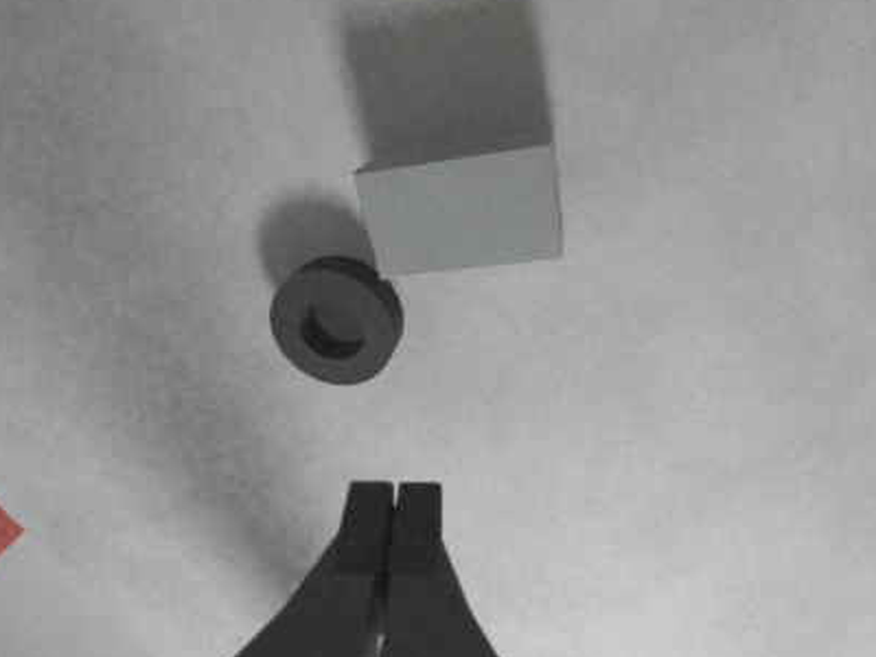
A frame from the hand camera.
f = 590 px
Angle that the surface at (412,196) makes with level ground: 0°
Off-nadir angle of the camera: 30°
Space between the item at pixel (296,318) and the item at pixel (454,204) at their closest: 1.5 centimeters
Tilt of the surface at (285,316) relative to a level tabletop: 0°
